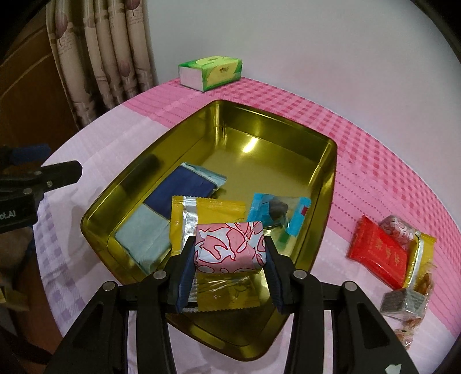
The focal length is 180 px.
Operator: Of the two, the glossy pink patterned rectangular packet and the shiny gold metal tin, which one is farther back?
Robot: shiny gold metal tin
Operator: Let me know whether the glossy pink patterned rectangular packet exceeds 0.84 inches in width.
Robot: Yes
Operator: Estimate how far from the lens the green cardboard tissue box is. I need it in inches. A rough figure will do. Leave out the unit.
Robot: 12
